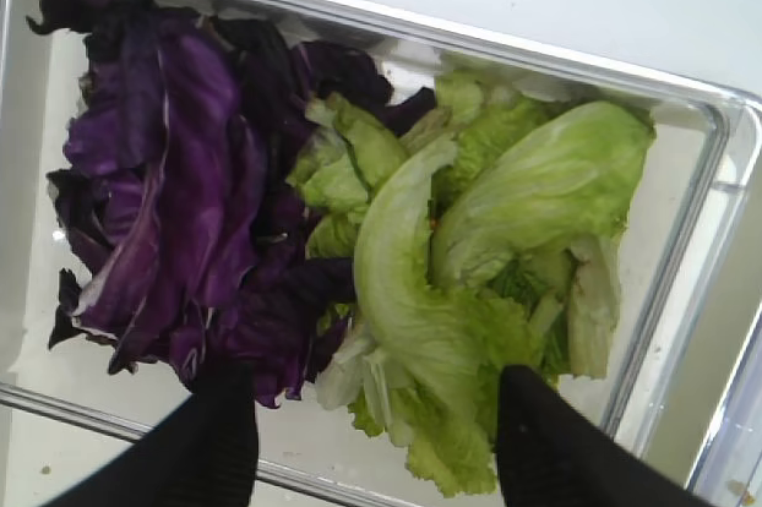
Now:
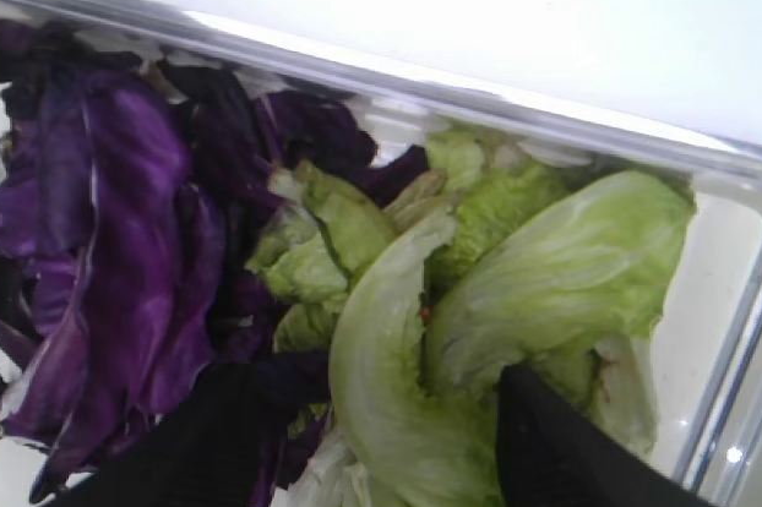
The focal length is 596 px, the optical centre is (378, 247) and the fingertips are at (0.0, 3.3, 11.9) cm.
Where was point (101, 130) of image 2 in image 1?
[170, 67]
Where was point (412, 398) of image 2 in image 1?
[421, 289]
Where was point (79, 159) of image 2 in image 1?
[153, 90]
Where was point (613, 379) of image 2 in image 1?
[586, 275]
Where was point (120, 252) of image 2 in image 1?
[184, 168]
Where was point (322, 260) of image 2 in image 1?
[348, 177]
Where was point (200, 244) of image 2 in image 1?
[246, 166]
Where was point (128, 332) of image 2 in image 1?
[188, 236]
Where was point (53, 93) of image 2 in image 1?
[132, 36]
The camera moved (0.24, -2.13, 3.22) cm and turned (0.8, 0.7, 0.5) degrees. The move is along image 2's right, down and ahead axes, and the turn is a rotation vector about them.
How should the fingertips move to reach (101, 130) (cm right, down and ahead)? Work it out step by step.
Match in image 1: (170, 67)
Lens distortion: small
Corrected for the turn = (170, 67) rotated by (-0.8, -0.7, -0.5) degrees = (161, 77)
Parallax in x = 161 − 101 = 60 px
Pixels from centre = 161 − 378 = -217 px
Depth = (focal length × move right − pixels from centre × move ahead) ÷ parallax = (596 × 0.24 − (-217) × 3.22) ÷ 60 = (143.04 − (-698.74)) ÷ 60 = 841.78 ÷ 60 = 14.0 cm
Right of the camera = (x − centre x) × depth ÷ focal length = (101 − 378) × 14.0 ÷ 596 = -6.5 cm
Down from the camera = (y − centre y) × depth ÷ focal length = (130 − 247) × 14.0 ÷ 596 = -2.7 cm
From the fingertips = (right, down, depth) − fingertips = (-6.5, -2.7, 14.0) − (0.0, 3.3, 11.9) = (-6.5, -6.0, 2.1) cm
If I closed now, would that point be between the fingertips? no
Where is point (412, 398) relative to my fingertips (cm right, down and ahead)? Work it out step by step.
Match in image 1: (421, 289)
Lens distortion: small
Corrected for the turn = (421, 289) rotated by (-0.8, -0.7, -0.5) degrees = (414, 297)
Parallax in y = 297 − 398 = -101 px
Pixels from centre = 297 − 247 = 50 px
Depth = (focal length × move down − pixels from centre × move ahead) ÷ parallax = (596 × (-2.13) − 50 × 3.22) ÷ (-101) = (-1269.48 − 161) ÷ (-101) = -1430.48 ÷ (-101) = 14.2 cm
Right of the camera = (x − centre x) × depth ÷ focal length = (412 − 378) × 14.2 ÷ 596 = 0.8 cm
Down from the camera = (y − centre y) × depth ÷ focal length = (398 − 247) × 14.2 ÷ 596 = 3.6 cm
From the fingertips = (right, down, depth) − fingertips = (0.8, 3.6, 14.2) − (0.0, 3.3, 11.9) = (0.8, 0.3, 2.3) cm
If I closed now, would that point be between the fingertips? no
